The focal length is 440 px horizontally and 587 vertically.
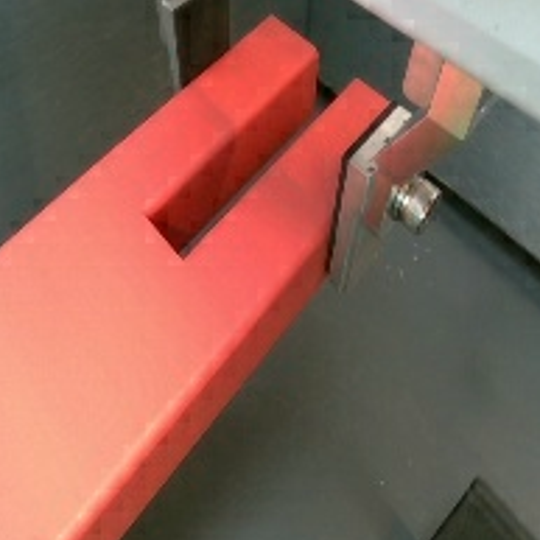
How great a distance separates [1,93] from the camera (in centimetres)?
22.1

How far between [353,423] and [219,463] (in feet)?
0.213

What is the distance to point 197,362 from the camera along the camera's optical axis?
0.352 feet

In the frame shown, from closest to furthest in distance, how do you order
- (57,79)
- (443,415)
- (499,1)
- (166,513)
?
1. (499,1)
2. (166,513)
3. (443,415)
4. (57,79)

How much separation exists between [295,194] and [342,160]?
2.0 cm

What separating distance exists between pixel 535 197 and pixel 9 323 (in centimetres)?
25.8

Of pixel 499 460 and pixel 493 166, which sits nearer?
pixel 499 460

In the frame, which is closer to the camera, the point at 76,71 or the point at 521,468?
the point at 521,468

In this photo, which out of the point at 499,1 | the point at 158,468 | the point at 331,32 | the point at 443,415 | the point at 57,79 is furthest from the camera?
the point at 331,32

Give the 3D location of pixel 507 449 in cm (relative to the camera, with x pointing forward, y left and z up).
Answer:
(20.7, -11.1, -6.3)

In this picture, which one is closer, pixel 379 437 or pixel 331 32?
pixel 379 437

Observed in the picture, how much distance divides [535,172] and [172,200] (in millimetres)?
214

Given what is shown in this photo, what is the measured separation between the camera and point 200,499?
0.191 metres

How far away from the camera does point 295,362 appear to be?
224mm

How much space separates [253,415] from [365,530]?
0.202ft

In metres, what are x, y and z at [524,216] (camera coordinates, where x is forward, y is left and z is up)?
(0.249, -0.142, 0.022)

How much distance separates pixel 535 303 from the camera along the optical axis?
0.806ft

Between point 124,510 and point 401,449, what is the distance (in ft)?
0.468

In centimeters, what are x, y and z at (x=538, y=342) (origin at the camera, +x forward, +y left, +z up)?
(23.4, -14.1, -2.9)

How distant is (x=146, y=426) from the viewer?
0.100m

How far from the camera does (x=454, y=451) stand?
0.206m

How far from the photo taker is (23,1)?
0.733ft

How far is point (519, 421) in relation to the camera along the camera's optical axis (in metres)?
0.214
